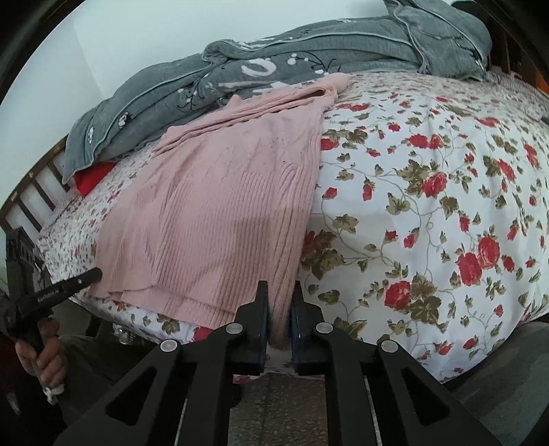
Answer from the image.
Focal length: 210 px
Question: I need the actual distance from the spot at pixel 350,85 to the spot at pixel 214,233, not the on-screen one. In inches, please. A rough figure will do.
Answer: Somewhere around 15 in.

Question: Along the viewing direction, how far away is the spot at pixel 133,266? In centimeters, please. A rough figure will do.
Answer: 17 cm, roughly.

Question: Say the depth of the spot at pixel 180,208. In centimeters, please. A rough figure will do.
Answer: Somewhere near 17 cm.

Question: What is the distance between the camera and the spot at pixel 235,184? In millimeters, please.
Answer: It's roughly 162 mm from the lens.

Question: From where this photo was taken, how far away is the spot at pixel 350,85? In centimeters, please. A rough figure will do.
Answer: I'd say 31 cm.

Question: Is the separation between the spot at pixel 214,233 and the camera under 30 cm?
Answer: yes

